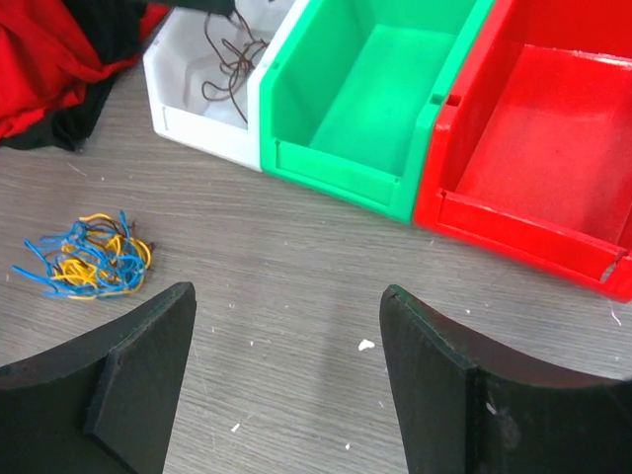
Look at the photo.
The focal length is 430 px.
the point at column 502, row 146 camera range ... 30.1 centimeters.
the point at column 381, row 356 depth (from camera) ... 27.7 centimeters.
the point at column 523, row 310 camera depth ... 26.3 centimeters.
